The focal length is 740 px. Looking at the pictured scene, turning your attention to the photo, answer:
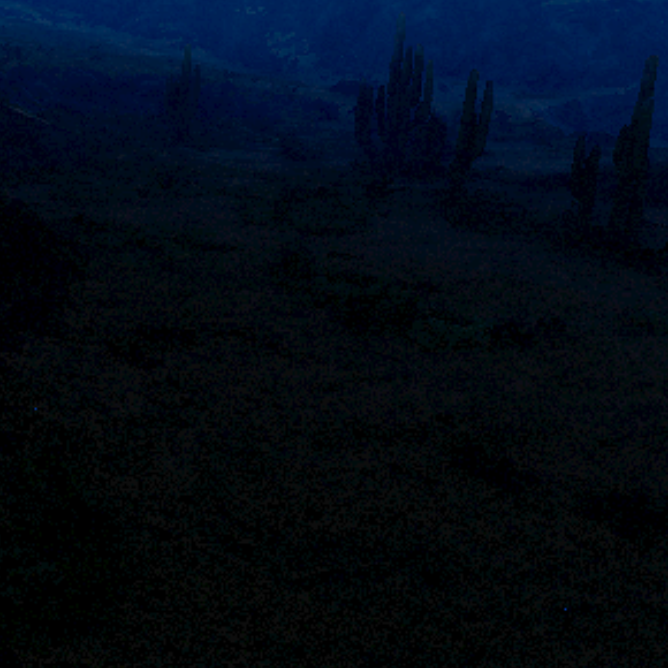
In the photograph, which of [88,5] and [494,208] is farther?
[88,5]

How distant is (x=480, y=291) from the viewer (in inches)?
505

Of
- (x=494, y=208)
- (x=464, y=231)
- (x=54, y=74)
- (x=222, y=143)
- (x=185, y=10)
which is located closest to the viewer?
(x=464, y=231)

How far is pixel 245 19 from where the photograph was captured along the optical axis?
59989 mm

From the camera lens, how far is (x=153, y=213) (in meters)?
17.0

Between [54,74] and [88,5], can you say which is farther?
[88,5]

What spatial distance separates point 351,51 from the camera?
57.1 metres

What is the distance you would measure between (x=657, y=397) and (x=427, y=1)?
5761 centimetres

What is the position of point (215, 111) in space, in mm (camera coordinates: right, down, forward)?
(-6375, -12027, 38753)

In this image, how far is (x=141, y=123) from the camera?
115 feet

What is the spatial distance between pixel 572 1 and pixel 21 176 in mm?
49843

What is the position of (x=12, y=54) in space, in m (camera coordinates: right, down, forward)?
(-16.69, -14.71, 35.32)

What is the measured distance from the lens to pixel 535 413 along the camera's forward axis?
27.1 feet

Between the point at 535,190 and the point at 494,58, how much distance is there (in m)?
35.5

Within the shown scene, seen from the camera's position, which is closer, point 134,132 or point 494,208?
point 494,208

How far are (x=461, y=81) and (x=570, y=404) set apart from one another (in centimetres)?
5029

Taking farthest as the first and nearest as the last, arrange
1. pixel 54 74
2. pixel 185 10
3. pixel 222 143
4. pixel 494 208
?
pixel 185 10 → pixel 54 74 → pixel 222 143 → pixel 494 208

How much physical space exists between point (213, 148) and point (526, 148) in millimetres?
15639

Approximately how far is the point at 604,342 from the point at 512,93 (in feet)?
150

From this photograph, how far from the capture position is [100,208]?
17.0 metres

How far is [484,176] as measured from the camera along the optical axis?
26.9 meters

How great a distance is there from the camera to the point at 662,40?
55.4 meters

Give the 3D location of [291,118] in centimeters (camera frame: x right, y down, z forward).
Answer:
(-240, -1190, 4039)
